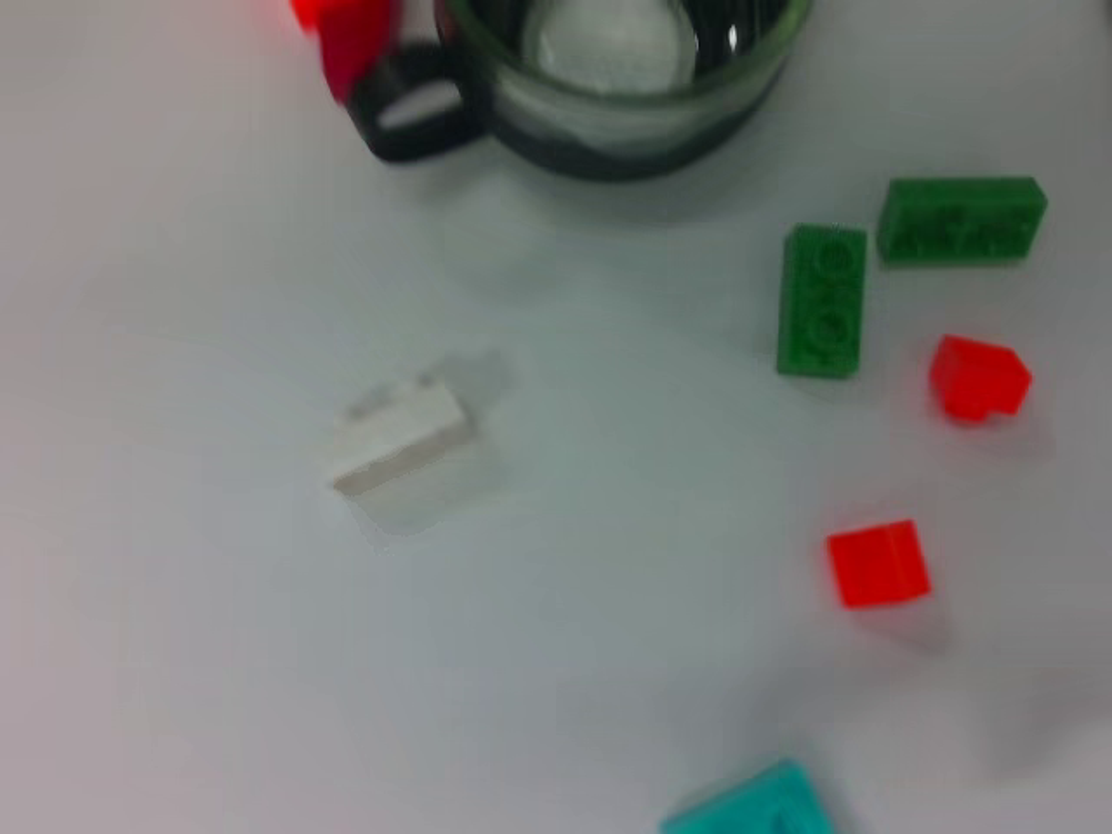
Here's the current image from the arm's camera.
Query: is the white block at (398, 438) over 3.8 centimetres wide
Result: No
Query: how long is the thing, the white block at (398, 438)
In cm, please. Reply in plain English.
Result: That's around 3.2 centimetres.
